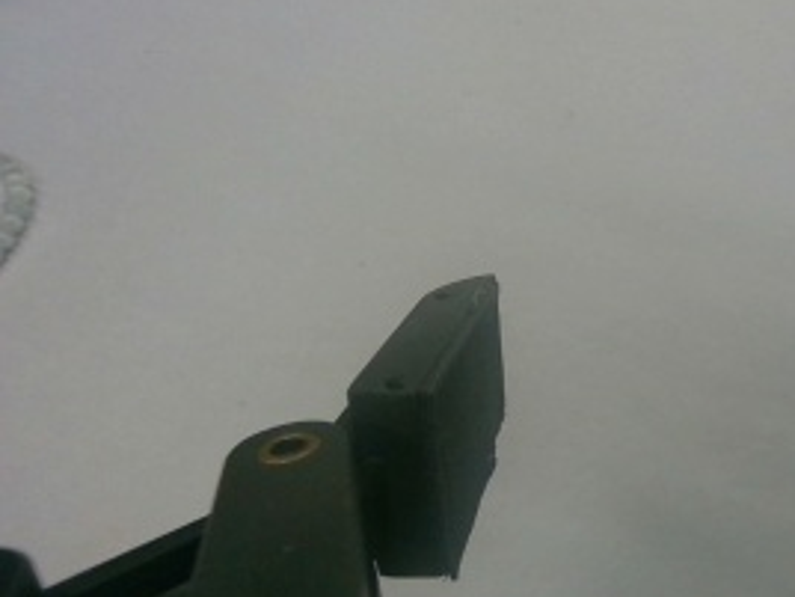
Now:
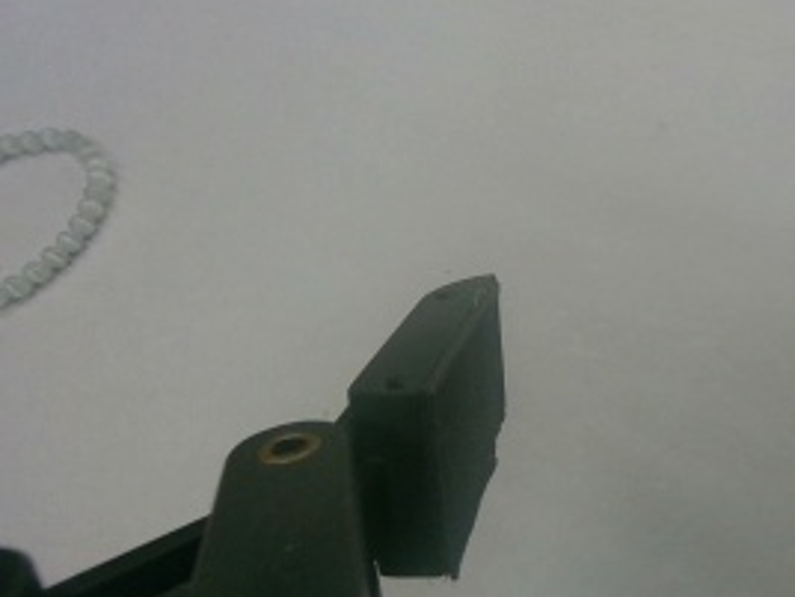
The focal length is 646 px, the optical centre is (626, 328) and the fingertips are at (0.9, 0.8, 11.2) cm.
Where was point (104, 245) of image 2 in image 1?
[24, 257]
